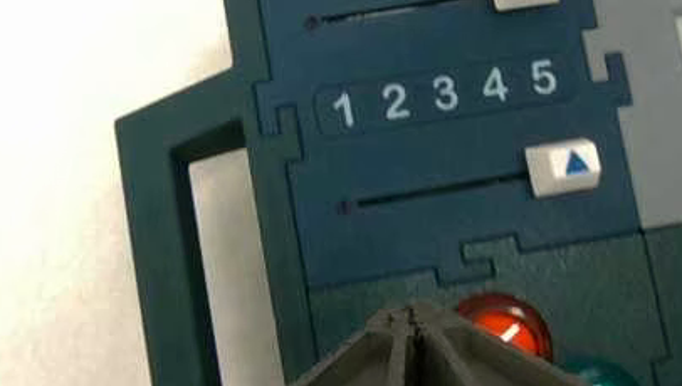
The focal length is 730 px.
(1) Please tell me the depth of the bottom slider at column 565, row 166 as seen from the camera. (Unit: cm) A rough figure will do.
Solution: 20
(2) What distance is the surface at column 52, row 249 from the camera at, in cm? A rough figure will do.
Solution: 29
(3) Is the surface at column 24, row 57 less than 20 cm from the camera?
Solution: Nope
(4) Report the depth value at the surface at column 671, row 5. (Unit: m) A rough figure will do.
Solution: 0.22
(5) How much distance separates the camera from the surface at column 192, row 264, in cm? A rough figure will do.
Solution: 21
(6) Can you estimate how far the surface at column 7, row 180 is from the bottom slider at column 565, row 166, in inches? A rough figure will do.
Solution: 9
